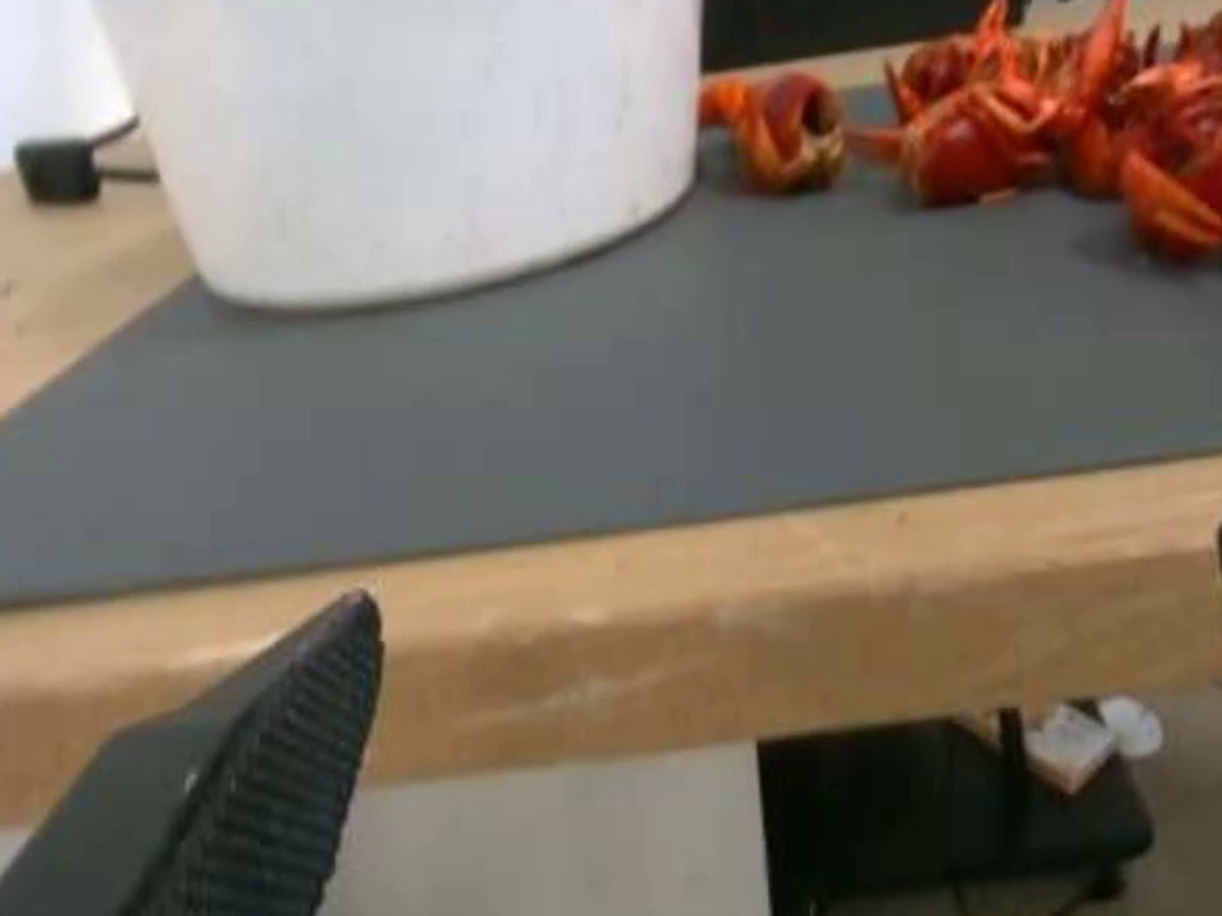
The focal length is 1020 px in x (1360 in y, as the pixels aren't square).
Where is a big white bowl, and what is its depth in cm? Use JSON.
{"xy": [415, 82], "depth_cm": 28.0}
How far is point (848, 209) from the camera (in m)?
0.325
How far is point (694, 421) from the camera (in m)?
0.211
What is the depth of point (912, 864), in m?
1.157
